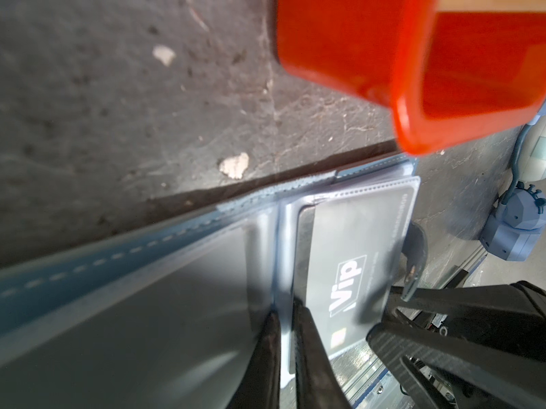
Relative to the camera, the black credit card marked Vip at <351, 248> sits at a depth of ninety-three millimetres.
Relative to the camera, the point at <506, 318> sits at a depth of one hundred eleven millimetres.
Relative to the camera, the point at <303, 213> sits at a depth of seventy-five millimetres.
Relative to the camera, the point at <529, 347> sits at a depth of one hundred nine millimetres.
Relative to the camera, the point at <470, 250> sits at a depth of three hundred forty-four millimetres.
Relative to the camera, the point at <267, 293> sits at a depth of eighty-four millimetres.
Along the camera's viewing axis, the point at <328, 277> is ninety-four millimetres out.
